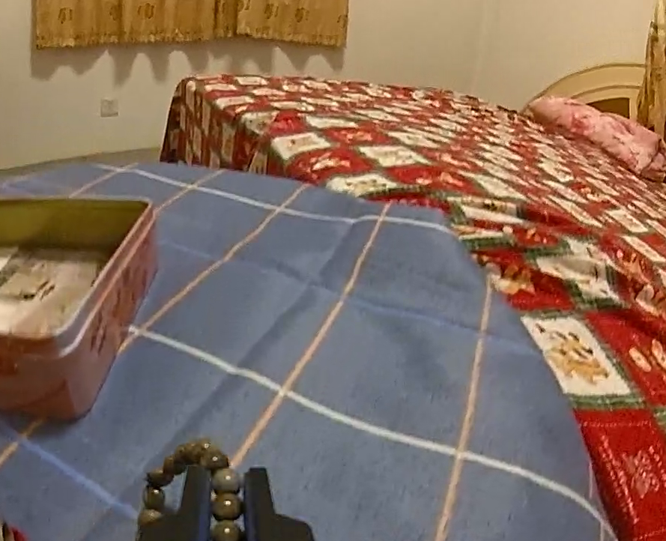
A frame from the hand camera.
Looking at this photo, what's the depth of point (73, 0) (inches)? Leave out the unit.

61.4

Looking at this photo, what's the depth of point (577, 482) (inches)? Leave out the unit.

7.2

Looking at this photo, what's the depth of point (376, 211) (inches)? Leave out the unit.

14.4

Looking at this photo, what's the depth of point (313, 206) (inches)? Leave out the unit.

15.5

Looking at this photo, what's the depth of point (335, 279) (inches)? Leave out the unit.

12.1

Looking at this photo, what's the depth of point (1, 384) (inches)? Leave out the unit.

6.2

